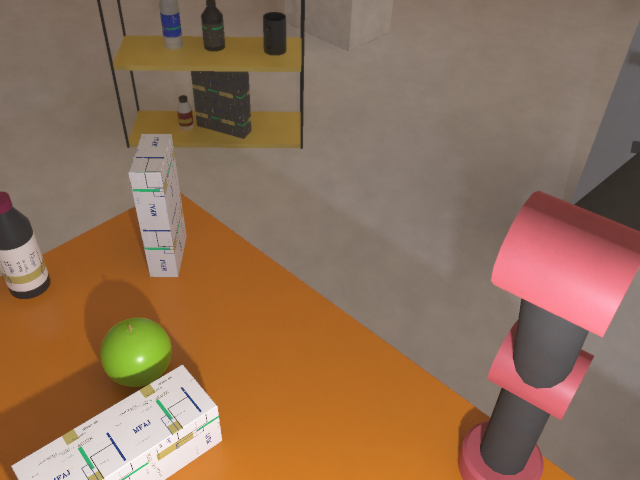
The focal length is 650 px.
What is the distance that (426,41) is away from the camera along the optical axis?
9.494ft

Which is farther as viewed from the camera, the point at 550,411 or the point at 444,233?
the point at 444,233

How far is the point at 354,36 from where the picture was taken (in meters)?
2.771

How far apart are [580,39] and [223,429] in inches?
110.81

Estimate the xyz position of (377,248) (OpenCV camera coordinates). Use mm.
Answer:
(167, 25, 1879)

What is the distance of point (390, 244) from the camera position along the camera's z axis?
1893mm

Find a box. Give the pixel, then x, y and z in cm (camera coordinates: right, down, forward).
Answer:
(158, 204), at (-20.5, -4.5, 82.0)

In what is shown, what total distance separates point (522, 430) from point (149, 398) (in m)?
0.379

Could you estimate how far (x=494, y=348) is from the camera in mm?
1620

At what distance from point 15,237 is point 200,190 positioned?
4.129 feet

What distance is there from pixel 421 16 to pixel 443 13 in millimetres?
120

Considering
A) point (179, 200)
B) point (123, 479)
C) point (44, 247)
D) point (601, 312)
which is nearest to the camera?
point (601, 312)

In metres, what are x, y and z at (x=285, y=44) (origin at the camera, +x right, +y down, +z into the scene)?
(-0.112, -0.634, 2.092)

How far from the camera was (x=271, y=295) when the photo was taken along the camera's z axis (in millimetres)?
890

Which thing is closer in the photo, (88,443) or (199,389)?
(88,443)

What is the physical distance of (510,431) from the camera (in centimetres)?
61.8

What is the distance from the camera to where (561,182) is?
84.36 inches

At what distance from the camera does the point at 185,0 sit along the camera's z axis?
123.97 inches
